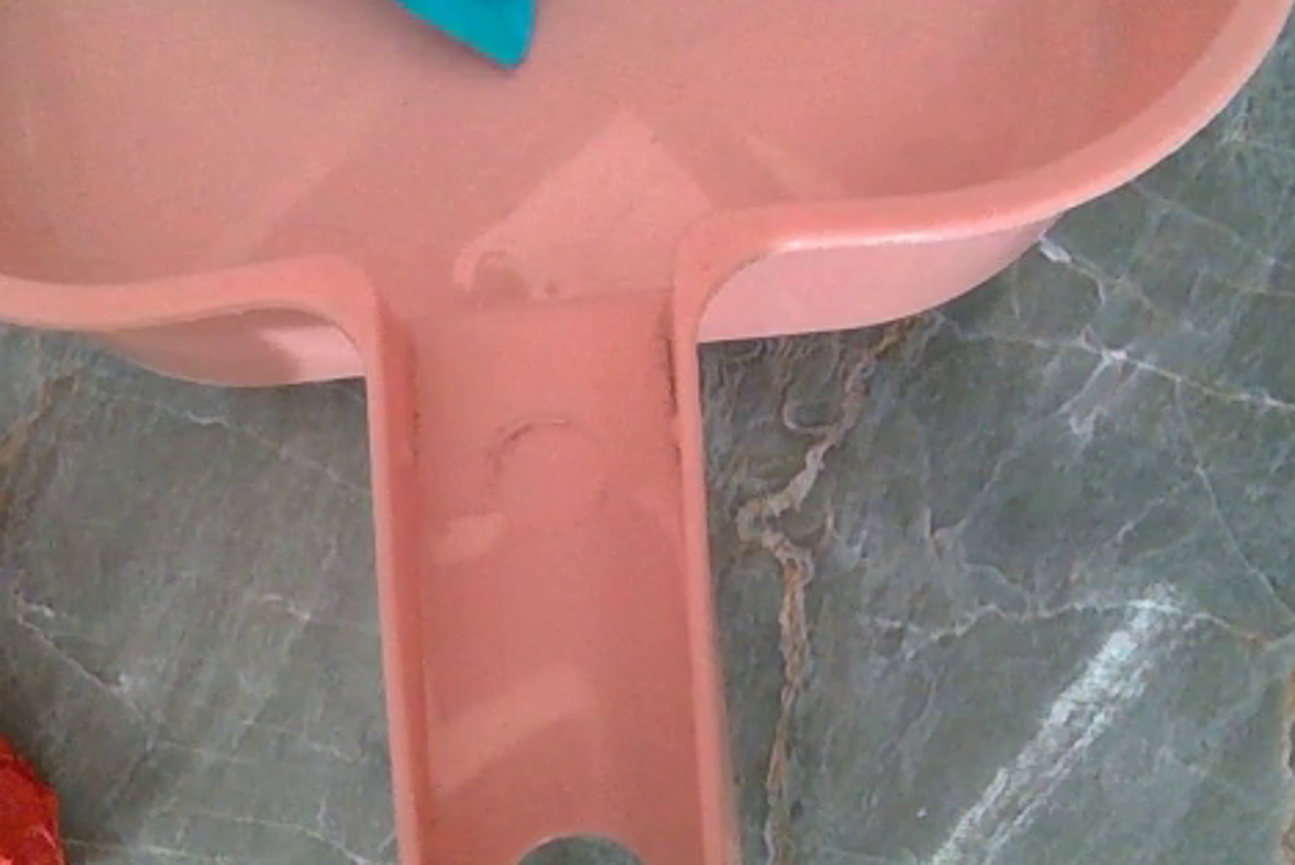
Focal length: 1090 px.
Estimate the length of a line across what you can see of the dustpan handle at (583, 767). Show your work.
Real size ≈ 2.4 cm
Opposite edges: (397, 782), (725, 756)
Size in the image = √((725 - 397)² + (782 - 756)²) = 329 px
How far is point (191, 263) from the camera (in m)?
0.123
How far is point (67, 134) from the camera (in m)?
0.124
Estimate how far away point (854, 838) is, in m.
0.130
